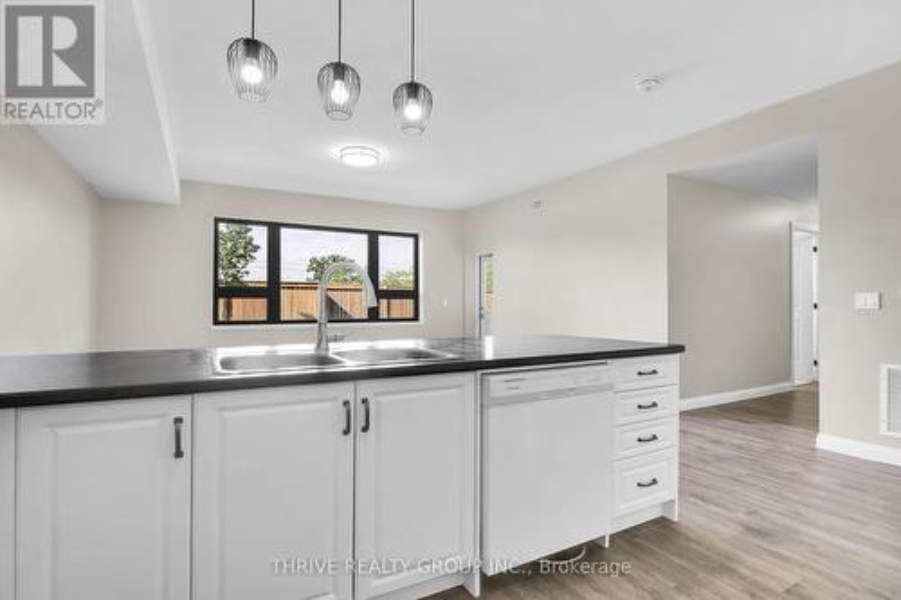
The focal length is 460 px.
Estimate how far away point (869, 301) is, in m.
3.19
